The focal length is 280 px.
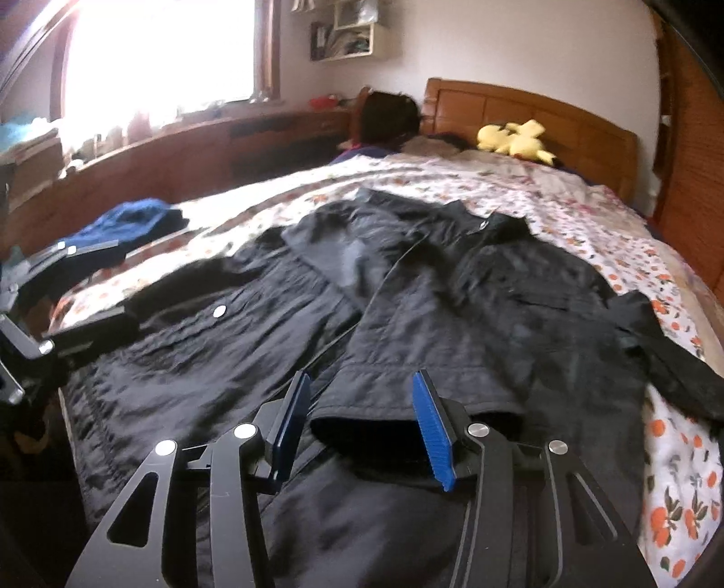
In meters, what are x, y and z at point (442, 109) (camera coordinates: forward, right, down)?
(1.456, 0.528, -1.322)

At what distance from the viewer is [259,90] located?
1429 millimetres

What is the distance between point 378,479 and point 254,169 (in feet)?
4.846

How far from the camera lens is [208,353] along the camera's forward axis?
219mm

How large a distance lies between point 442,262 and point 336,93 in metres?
2.327

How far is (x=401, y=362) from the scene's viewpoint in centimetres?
17.5

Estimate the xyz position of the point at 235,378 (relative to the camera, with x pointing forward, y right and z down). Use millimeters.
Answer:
(195, -99, 55)

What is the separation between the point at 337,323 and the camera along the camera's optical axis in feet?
0.816

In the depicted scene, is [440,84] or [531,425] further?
[440,84]

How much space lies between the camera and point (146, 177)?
0.778 meters

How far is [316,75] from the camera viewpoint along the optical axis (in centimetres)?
163.8

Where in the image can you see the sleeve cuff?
[362, 420]

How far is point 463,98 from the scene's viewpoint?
4.445ft

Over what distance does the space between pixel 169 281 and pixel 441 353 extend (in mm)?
300

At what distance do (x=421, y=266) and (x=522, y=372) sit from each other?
172 mm

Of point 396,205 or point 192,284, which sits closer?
point 192,284

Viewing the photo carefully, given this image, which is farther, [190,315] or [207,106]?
[207,106]

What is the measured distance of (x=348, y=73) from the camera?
1.682 metres
